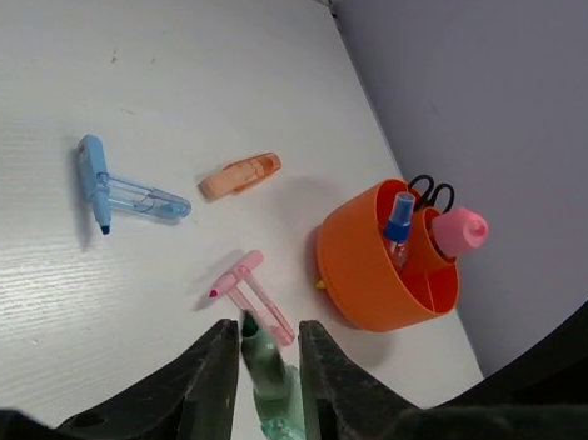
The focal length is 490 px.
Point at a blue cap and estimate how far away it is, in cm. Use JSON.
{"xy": [398, 228], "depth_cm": 42.8}
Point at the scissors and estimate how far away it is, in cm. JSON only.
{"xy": [428, 199], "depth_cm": 52.5}
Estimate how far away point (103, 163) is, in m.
0.34
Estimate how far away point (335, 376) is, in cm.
9.6
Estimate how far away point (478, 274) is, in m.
0.76
